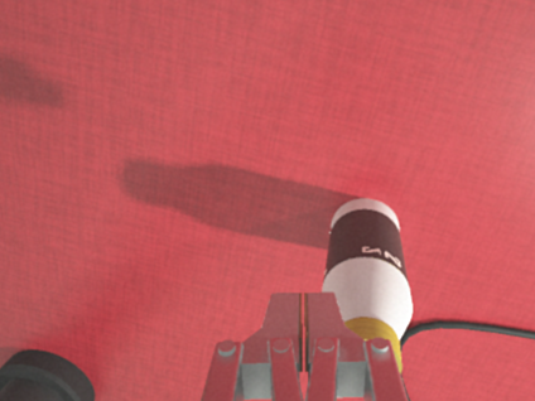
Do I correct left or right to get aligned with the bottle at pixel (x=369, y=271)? In the photo, the bottle at pixel (x=369, y=271) is found to the right of the gripper.
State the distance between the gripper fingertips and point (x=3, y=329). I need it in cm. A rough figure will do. The Euclidean distance from the gripper fingertips to point (x=3, y=329) is 37 cm.
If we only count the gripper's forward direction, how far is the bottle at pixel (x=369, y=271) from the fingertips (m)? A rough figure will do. Ignoring sideways offset, the bottle at pixel (x=369, y=271) is ahead of the fingertips along the tool axis by 0.05 m.
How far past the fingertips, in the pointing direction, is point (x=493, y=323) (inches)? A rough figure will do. Measured along the approach axis, the fingertips are short of point (x=493, y=323) by 5 in.
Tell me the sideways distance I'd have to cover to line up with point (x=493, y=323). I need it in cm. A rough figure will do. The off-center distance of point (x=493, y=323) from the gripper centerline is 14 cm right.
